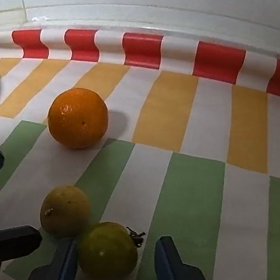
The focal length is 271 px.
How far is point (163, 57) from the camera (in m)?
0.243
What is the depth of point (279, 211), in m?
0.144
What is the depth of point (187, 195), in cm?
15.8
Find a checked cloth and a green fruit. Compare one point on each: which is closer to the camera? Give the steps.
Checked cloth: pixel (199, 185), depth ≈ 16.2 cm
Green fruit: pixel (109, 250), depth ≈ 11.5 cm
Depths: 11.5 < 16.2
Closer: green fruit
